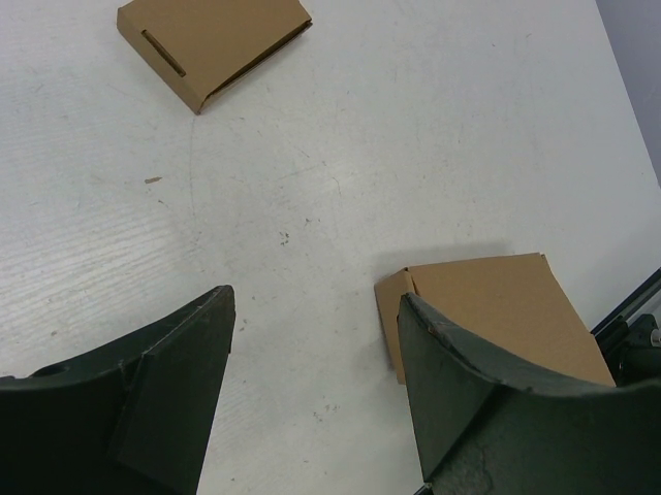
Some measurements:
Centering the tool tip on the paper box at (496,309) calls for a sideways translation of fifteen centimetres right.
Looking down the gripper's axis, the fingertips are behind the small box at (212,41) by twenty-four centimetres.
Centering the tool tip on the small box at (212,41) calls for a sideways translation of nine centimetres left.
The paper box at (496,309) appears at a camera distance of thirty-six centimetres.
